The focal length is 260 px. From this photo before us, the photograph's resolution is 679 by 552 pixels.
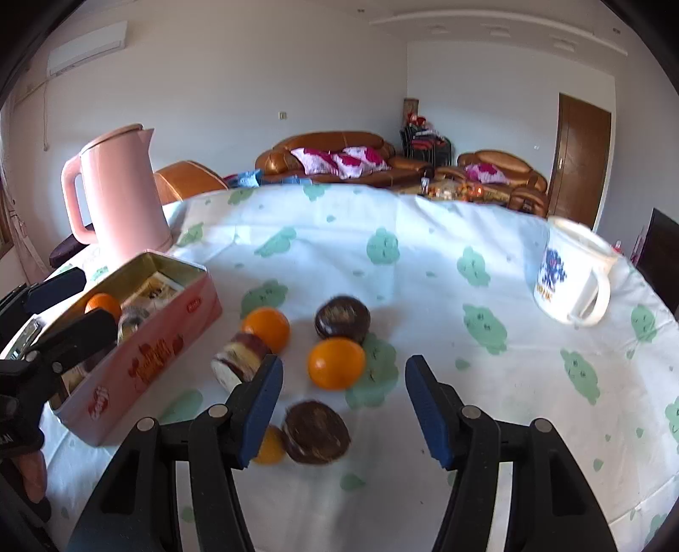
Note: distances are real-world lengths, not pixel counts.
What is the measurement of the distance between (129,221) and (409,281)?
0.410 m

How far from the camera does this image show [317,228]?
361 mm

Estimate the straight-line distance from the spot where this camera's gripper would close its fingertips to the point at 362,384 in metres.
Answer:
0.057

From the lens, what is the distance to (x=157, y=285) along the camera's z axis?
0.270 m

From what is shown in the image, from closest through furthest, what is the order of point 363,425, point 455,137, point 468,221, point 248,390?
point 248,390, point 363,425, point 468,221, point 455,137

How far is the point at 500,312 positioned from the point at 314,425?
216 millimetres

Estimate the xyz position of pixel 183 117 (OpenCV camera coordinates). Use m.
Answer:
(-1.464, -1.614, 1.658)

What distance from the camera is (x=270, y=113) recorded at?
225.2 cm

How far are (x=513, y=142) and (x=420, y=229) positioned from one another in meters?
4.003

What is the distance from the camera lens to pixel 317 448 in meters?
0.116

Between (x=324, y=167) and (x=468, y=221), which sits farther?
(x=324, y=167)

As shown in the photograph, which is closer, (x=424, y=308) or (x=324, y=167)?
(x=424, y=308)

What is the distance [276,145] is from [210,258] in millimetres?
2729

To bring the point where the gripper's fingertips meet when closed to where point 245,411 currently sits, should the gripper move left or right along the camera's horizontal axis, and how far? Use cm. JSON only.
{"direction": "left", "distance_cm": 3.3}

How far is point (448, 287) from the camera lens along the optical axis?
27.1cm

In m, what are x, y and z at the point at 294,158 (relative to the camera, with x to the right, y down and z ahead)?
(-0.470, -1.316, 2.283)

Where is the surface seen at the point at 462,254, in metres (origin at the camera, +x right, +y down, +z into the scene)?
(0.158, -0.051, 0.315)

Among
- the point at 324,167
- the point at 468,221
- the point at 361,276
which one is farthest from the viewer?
the point at 324,167

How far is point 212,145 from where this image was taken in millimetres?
2013

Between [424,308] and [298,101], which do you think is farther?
[298,101]

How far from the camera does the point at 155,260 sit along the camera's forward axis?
0.267m

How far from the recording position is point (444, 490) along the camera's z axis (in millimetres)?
109

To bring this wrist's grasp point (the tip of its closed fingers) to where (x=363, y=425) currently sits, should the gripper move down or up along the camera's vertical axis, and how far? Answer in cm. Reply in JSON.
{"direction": "down", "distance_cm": 4.8}

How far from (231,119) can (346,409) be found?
9.219ft

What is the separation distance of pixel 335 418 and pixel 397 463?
0.156ft

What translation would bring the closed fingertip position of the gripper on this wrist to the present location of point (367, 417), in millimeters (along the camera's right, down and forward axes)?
(15, 45, 26)

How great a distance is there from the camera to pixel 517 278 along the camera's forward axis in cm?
28.6
